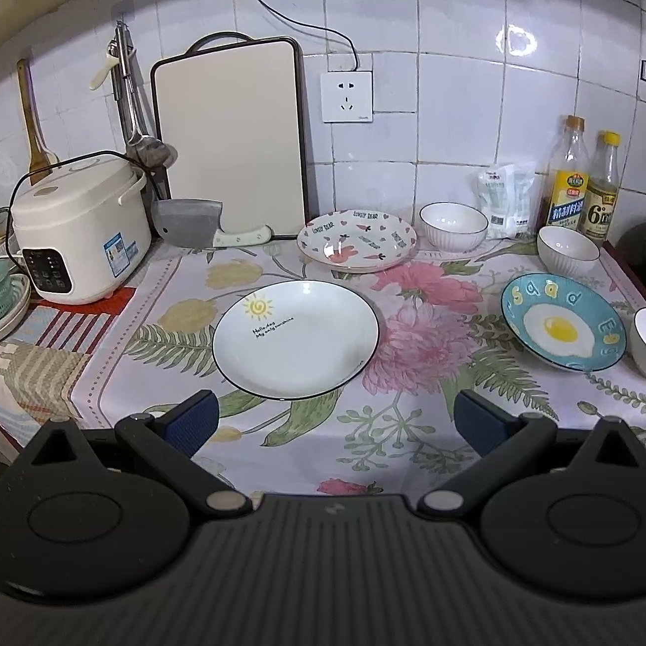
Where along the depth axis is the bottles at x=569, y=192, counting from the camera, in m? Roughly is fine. 0.55 m
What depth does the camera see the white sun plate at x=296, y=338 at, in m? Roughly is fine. 0.48 m
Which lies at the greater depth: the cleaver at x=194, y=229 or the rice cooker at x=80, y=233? the cleaver
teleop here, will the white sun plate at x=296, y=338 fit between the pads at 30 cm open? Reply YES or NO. YES
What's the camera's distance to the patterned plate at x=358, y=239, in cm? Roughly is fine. 66 cm
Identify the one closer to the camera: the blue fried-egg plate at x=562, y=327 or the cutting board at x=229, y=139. the blue fried-egg plate
